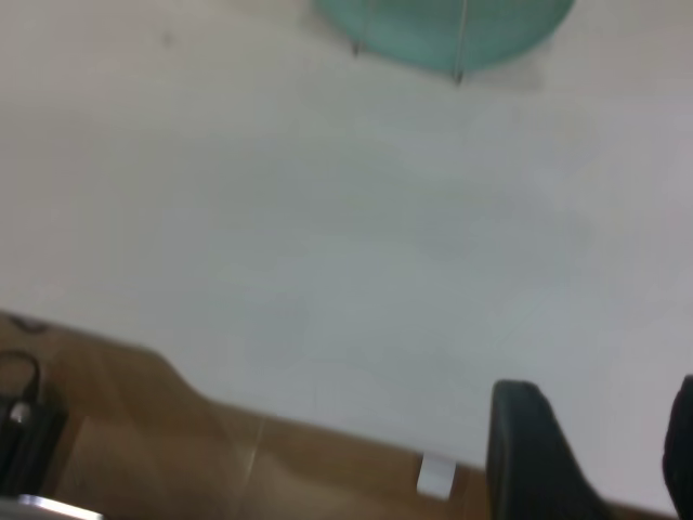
how far the point at (562, 153) from the point at (296, 271)
(Unit: centimetres) Tell me briefly.
Close to 22.2 centimetres.
i need the depth for the point at (46, 95)
(Unit: centimetres) Tell me briefly.
Depth: 51.0 centimetres.
Calculate the distance from the point at (46, 95) to the point at (559, 165). (Unit: centimetres) Tell me briefly.
I get 39.4 centimetres.
How far does the point at (72, 306) lie from the point of view of this shot, in centimetres? Tell me briefly.
The depth is 45.0 centimetres.
how far away is the point at (527, 494) from the point at (37, 131)
(Unit: centimetres) Tell me briefly.
Roughly 49.9 centimetres in a straight line.
Check if the point at (527, 494) is closer to camera than the point at (296, 271). Yes or no?
Yes.
From the camera's point of view, is the point at (37, 131) more than 30 centimetres away? Yes or no?
Yes.
what depth is the point at (562, 153) at
(Unit: centimetres) Tell me briefly.
Estimated at 50.3 centimetres.
